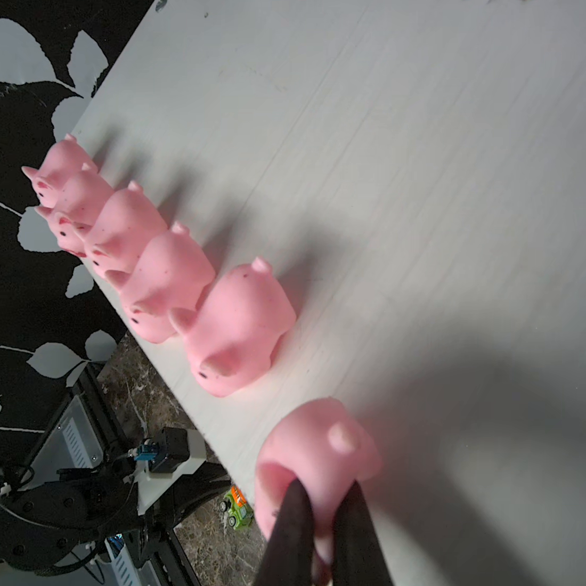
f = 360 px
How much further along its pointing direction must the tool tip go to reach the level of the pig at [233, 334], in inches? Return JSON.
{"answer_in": 1.5}

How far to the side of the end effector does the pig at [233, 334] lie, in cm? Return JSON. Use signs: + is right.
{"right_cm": -2.9}

